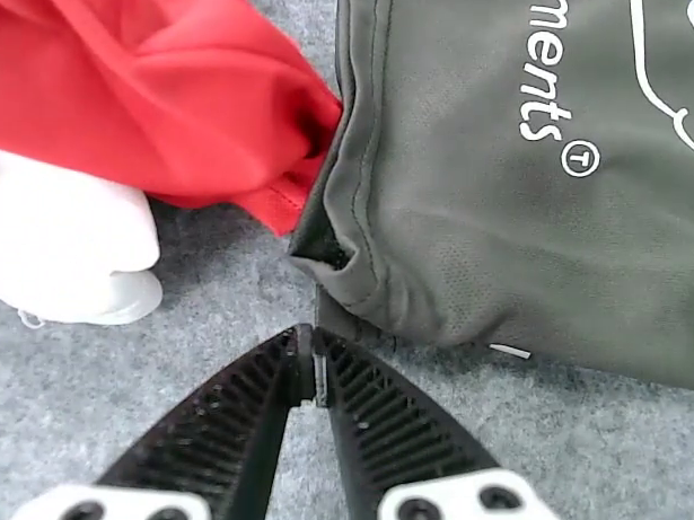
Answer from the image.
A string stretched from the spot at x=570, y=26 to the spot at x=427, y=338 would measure 4.7 inches.
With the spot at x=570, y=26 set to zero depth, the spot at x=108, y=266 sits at -1.7 inches.
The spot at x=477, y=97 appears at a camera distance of 6.5 inches.
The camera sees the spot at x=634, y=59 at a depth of 6.9 inches.
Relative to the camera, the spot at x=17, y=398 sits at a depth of 6.1 inches.
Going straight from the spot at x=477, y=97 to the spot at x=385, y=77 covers 1.2 inches.
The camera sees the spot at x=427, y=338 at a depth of 5.9 inches.
